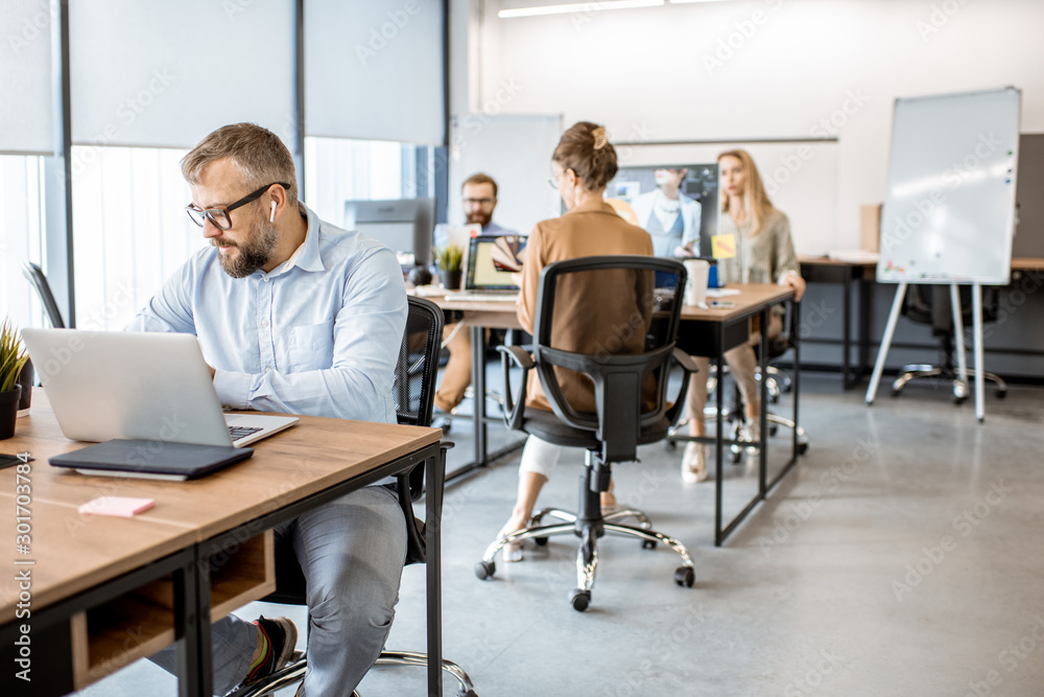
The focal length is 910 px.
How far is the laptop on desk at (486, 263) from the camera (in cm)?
375.2
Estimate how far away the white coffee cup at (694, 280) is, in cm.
306.2
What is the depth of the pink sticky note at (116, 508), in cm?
111.8
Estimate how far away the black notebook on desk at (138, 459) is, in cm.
127.3
